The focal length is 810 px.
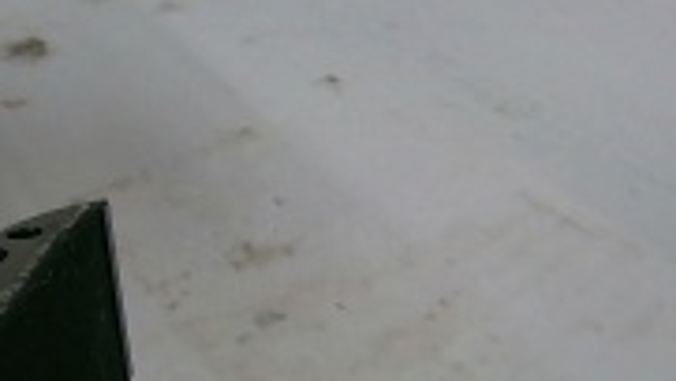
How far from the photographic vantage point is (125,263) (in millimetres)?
263

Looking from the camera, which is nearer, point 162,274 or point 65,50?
point 162,274

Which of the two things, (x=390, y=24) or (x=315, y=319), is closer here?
(x=315, y=319)

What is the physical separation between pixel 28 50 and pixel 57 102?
0.062 m

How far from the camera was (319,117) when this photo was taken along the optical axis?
1.078ft

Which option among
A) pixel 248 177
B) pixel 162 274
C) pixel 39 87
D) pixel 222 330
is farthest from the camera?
pixel 39 87

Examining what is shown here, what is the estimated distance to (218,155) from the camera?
1.025ft

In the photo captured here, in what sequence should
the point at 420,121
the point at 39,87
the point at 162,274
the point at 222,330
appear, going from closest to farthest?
1. the point at 222,330
2. the point at 162,274
3. the point at 420,121
4. the point at 39,87

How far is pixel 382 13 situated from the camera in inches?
16.01

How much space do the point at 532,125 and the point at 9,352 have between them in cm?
25.9

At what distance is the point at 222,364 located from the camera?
0.222m

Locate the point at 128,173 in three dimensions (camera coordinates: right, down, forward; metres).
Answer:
(-0.078, -0.006, 0.308)

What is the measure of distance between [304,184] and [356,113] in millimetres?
51

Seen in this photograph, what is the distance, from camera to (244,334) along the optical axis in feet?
0.758

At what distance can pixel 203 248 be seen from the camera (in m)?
0.266

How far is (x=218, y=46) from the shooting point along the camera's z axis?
39.1 cm

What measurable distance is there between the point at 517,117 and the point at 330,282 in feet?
0.371

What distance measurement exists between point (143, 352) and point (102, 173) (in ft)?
0.335

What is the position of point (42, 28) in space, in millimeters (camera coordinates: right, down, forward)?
(-149, -81, 429)

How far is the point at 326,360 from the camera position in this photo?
0.720ft

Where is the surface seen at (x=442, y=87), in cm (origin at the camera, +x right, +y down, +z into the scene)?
(4.3, -4.1, 34.0)

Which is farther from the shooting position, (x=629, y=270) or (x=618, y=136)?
(x=618, y=136)

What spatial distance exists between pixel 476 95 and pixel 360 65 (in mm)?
58
